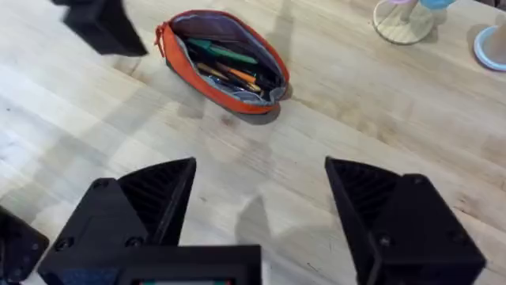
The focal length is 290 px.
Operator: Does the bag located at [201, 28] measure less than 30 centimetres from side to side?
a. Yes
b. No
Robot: a.
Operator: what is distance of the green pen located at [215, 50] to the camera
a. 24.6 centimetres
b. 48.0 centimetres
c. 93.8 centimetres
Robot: b.
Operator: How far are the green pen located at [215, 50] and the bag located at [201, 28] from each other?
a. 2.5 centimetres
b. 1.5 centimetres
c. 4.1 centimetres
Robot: c.
